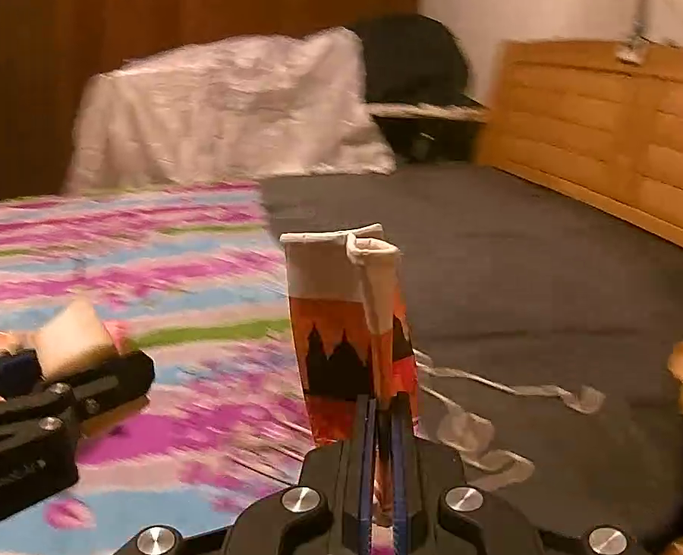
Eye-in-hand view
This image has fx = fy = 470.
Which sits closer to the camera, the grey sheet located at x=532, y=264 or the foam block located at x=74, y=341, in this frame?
The foam block.
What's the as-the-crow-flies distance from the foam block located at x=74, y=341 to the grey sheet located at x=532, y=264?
86.6 cm.
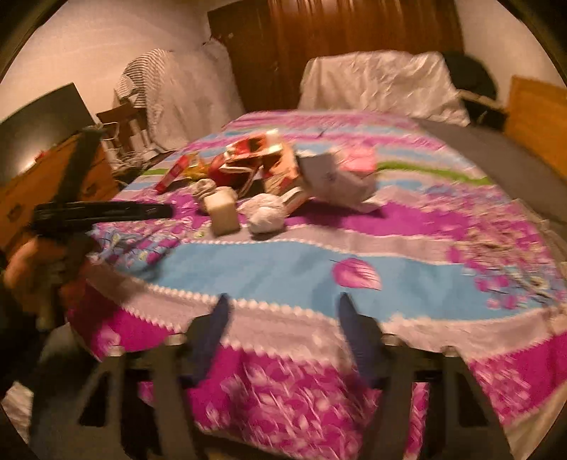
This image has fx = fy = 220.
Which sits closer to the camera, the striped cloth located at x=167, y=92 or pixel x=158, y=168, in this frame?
Pixel x=158, y=168.
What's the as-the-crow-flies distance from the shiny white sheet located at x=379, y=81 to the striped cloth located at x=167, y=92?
160.1 cm.
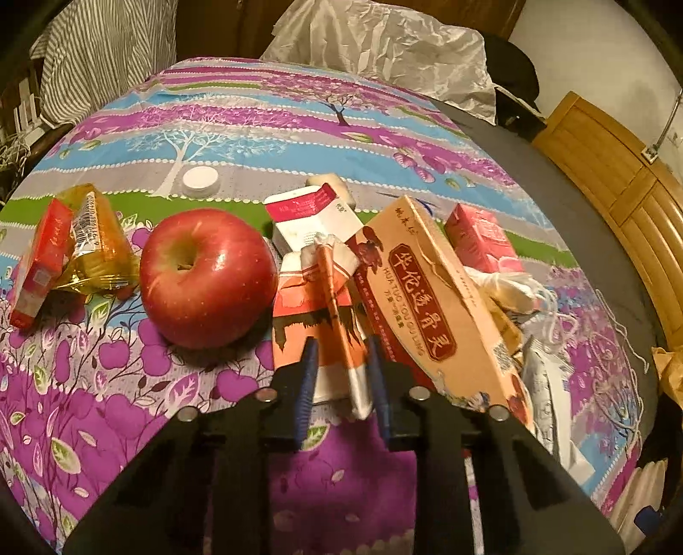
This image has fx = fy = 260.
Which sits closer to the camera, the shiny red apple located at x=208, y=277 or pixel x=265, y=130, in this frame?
The shiny red apple located at x=208, y=277.
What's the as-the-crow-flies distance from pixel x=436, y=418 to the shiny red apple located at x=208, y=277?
10.3 cm.
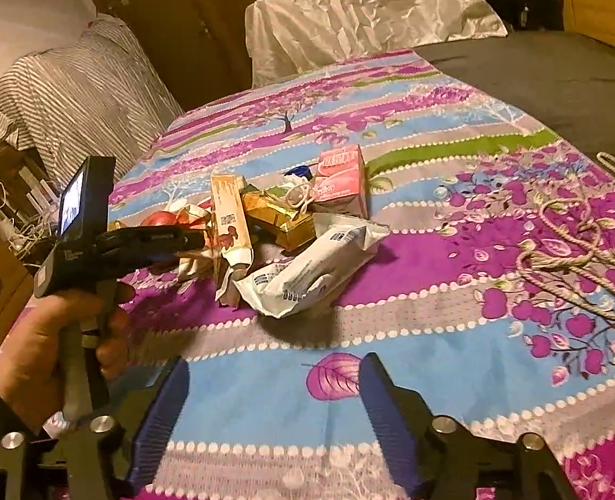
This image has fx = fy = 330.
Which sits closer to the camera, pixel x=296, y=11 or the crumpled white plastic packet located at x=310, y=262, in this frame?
The crumpled white plastic packet located at x=310, y=262.
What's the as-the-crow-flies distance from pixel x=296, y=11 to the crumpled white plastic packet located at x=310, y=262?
150.1 cm.
